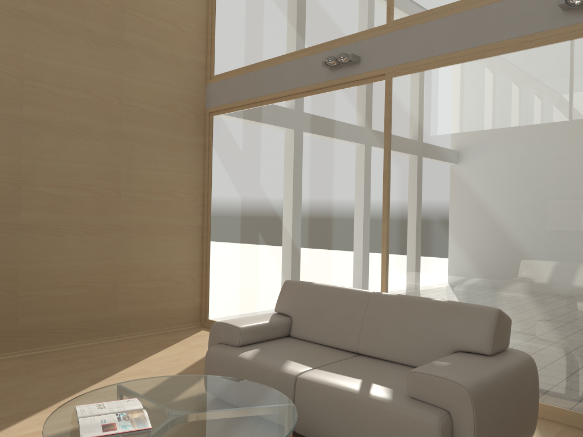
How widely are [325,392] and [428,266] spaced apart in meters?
1.70

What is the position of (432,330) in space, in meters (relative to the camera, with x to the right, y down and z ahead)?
(0.88, 0.70, 3.13)

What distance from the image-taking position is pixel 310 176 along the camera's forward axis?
5.08 m

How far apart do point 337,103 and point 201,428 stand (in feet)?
11.1

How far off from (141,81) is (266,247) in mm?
2322

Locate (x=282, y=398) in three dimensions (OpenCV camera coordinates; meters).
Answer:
(-0.05, 0.97, 2.72)

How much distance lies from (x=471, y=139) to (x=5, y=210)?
13.6ft

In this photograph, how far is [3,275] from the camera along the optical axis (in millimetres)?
4658

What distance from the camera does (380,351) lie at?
332 cm

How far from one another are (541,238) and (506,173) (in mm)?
526

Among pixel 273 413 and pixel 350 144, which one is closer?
pixel 273 413

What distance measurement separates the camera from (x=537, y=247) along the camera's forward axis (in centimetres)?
355

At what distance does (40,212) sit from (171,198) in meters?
1.47

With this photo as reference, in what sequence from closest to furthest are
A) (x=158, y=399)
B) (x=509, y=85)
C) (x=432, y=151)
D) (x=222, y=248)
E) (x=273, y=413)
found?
(x=273, y=413) → (x=158, y=399) → (x=509, y=85) → (x=432, y=151) → (x=222, y=248)

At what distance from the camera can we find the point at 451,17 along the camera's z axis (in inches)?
159

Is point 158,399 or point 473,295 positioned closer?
point 158,399

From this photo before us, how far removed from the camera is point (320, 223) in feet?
16.3

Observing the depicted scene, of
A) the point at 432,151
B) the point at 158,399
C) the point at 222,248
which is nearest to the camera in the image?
the point at 158,399

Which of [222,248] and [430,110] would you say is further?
[222,248]

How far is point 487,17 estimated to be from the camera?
3.83 metres

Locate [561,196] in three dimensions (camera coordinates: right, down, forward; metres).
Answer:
(1.84, -0.15, 3.45)

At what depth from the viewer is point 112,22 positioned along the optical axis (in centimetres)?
538

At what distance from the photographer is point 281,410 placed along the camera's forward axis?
2.55 metres
